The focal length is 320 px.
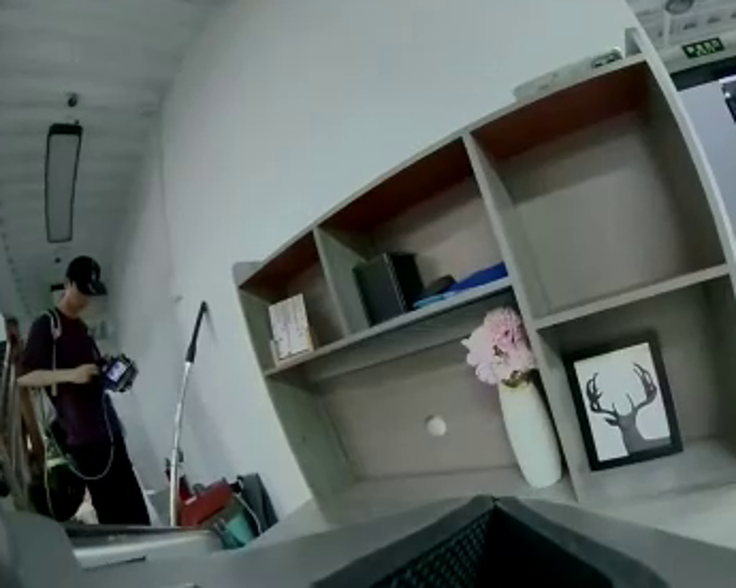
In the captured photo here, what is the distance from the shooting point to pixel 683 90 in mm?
1957

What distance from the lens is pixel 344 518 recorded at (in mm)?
591

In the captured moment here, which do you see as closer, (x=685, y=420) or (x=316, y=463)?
(x=685, y=420)

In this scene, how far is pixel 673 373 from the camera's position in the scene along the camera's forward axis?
0.321 m

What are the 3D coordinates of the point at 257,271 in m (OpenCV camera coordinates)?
(-0.241, -0.050, 0.744)

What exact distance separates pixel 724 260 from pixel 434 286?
1.338ft

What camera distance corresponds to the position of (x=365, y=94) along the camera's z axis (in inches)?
27.77

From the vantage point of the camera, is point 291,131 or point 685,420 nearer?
point 685,420

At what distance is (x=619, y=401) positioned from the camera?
0.362 meters

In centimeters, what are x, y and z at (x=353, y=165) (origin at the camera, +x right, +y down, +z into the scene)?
(-4.3, -28.4, 73.6)

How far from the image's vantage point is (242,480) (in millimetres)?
1403

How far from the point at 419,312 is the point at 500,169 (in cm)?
27.0

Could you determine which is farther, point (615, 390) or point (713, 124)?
point (713, 124)

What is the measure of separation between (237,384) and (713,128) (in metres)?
4.256

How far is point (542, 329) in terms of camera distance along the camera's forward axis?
0.380 m

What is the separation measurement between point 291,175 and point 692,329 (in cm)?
95.7

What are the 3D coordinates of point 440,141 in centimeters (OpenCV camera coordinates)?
(8.8, -21.3, 43.1)

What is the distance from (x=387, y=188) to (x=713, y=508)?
2.091 ft

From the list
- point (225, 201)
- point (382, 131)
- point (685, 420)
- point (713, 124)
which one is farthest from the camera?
point (713, 124)

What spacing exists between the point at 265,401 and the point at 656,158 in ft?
4.115

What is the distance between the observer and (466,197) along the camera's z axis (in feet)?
1.797

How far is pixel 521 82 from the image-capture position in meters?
0.469

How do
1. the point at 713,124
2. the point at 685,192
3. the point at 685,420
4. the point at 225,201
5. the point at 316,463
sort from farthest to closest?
the point at 713,124 > the point at 225,201 > the point at 316,463 > the point at 685,420 > the point at 685,192
